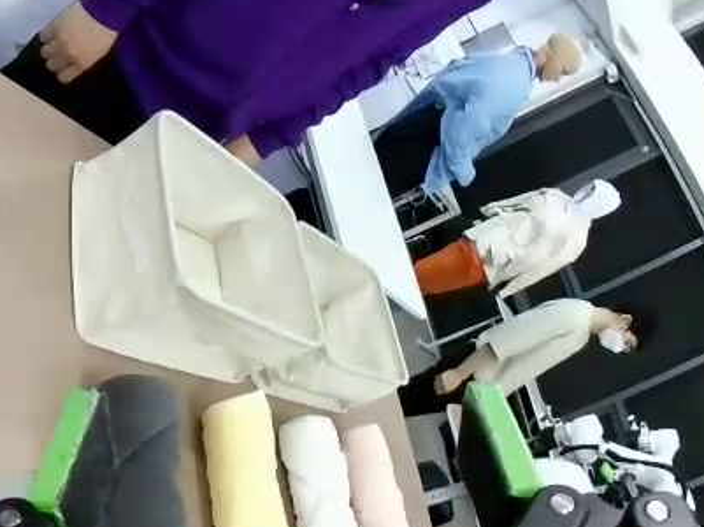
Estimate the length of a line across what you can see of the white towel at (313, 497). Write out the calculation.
True span ≈ 7.0 cm
Endpoints: (294, 501), (348, 490)
Span in the image = √((348 - 294)² + (501 - 490)²) = 55 px
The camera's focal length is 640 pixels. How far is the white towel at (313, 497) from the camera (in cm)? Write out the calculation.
Depth = focal length × true span / span in the image = 640 × 7.0 / 55 = 81.5 cm
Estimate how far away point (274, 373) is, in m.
0.826
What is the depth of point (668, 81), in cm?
405.9
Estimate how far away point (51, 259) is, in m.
0.604
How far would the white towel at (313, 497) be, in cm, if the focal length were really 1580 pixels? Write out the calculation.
Depth = focal length × true span / span in the image = 1580 × 7.0 / 55 = 201.1 cm
